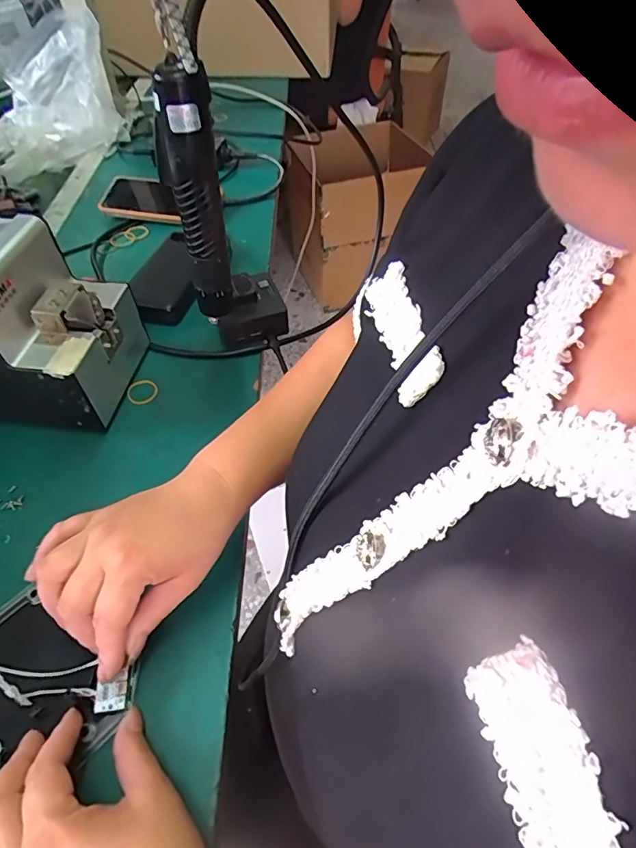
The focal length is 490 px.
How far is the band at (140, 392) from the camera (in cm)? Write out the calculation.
Opposite edges: (126, 392), (159, 392)
Real size parallel to the image plane ≈ 3.2 cm
Size in the image = 159 − 126 = 33 px
Distance = focal length × real size ÷ size in the image = 490 × 3.2 ÷ 33 = 47.5 cm
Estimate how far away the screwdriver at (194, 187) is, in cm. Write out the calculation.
Opposite edges: (175, 56), (205, 314)
Real size parallel to the image plane ≈ 21.5 cm
Size in the image = √((205 − 175)² + (314 − 56)²) = 260 px
Distance = focal length × real size ÷ size in the image = 490 × 21.5 ÷ 260 = 40.5 cm
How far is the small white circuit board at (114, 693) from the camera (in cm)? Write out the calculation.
Opposite edges: (124, 667), (120, 712)
Real size parallel to the image plane ≈ 2.8 cm
Size in the image = √((124 − 120)² + (712 − 667)²) = 45 px
Distance = focal length × real size ÷ size in the image = 490 × 2.8 ÷ 45 = 30.5 cm
